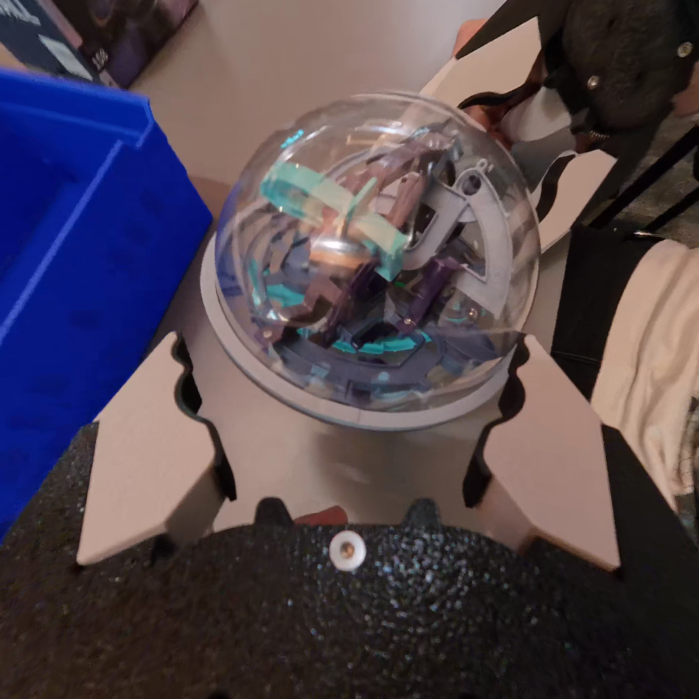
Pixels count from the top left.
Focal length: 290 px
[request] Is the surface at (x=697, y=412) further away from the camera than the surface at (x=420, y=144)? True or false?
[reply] True
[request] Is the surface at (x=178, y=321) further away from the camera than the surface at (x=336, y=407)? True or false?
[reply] True
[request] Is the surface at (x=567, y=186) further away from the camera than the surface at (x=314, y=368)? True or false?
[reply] True
